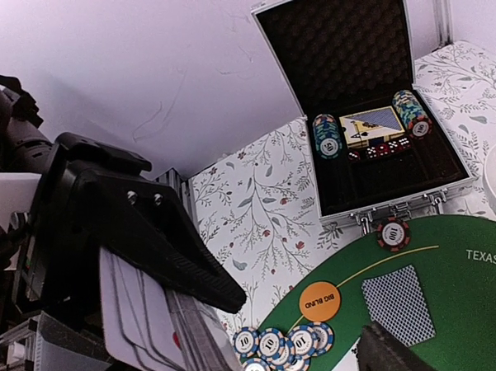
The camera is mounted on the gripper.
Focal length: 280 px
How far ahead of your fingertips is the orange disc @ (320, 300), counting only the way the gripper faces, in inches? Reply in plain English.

The remaining forward travel before the fingers are even with the orange disc @ (320, 300) is 6.3 in.

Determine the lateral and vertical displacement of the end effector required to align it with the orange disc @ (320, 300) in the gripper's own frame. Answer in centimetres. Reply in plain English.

The alignment correction needed for the orange disc @ (320, 300) in the gripper's own frame is 6.6 cm right and 15.0 cm down.

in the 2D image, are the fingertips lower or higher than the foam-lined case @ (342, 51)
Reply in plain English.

In the 2D image, the fingertips appear lower than the foam-lined case @ (342, 51).

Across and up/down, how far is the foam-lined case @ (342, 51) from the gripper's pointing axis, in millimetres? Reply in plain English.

The in-plane displacement from the gripper axis to the foam-lined case @ (342, 51) amounts to 118 mm right and 125 mm up.

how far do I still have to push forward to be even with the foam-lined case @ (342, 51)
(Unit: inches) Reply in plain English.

The approach-axis offset between the TCP and the foam-lined case @ (342, 51) is 14.2 in.

